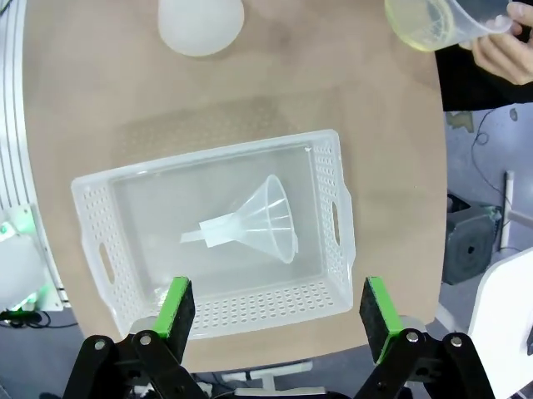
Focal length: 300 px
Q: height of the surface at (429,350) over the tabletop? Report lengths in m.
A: 0.303
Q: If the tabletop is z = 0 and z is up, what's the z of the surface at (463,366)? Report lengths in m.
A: 0.318
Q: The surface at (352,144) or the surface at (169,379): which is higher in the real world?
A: surface at (169,379)
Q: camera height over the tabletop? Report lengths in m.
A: 0.370
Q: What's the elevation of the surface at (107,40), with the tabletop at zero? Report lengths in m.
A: 0.000
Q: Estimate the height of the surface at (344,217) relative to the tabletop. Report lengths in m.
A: 0.070
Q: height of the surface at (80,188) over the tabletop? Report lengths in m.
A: 0.073
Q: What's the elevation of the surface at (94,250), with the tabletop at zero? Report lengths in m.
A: 0.074
